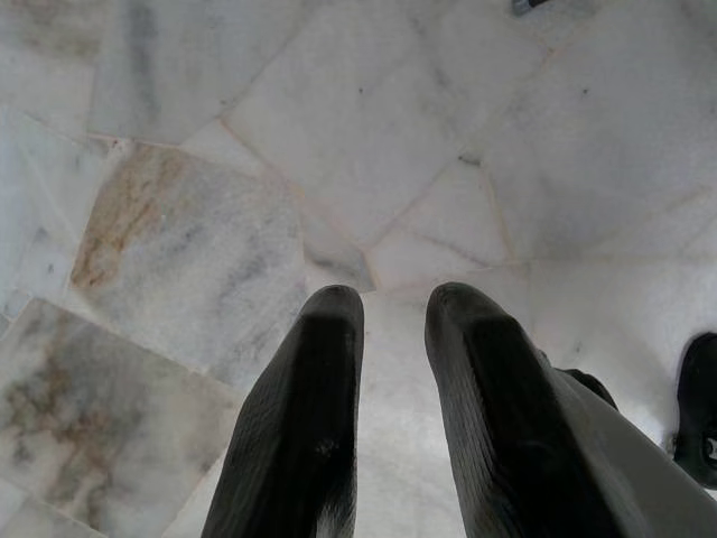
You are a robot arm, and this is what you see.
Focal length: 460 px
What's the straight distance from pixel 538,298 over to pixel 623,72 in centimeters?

32.3 centimetres.

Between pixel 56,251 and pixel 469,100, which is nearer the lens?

Pixel 469,100.

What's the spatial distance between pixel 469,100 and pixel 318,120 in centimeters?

21.9 centimetres.

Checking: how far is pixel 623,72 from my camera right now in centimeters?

60.4 centimetres.

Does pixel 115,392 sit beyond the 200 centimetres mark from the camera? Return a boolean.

False

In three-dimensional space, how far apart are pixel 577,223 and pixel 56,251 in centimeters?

82.1 centimetres.

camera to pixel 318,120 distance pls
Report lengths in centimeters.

67.3 centimetres.

